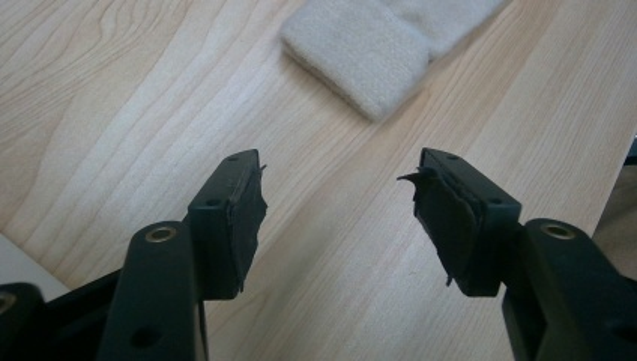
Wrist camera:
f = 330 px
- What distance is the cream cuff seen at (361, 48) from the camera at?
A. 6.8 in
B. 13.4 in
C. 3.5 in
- A
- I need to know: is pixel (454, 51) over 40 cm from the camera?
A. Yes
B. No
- B
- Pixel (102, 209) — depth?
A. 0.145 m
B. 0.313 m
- A
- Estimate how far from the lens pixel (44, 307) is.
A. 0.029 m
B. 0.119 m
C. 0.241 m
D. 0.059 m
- D
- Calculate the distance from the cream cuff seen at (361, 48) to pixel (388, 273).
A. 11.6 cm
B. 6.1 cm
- A
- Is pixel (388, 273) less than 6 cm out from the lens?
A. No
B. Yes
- A
